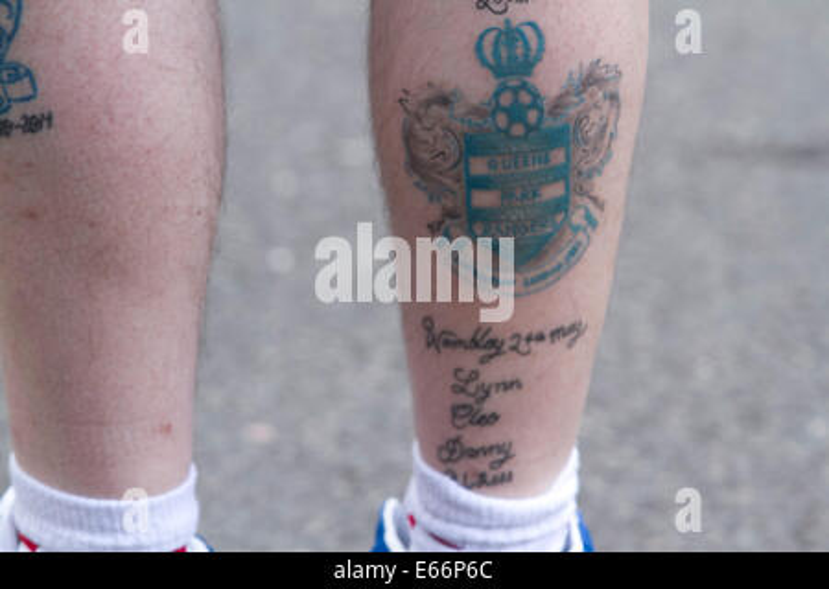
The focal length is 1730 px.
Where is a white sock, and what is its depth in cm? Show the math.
Position in the image: (102, 518)
Endpoints: (11, 512), (196, 525)
Apparent size = √((196 − 11)² + (525 − 512)²) = 185 px
True size ≈ 8.6 cm
Distance = focal length × true size ÷ apparent size = 1730 × 8.6 ÷ 185 = 80.4 cm
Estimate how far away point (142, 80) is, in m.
0.75
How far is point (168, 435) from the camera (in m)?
0.81
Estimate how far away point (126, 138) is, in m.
0.75
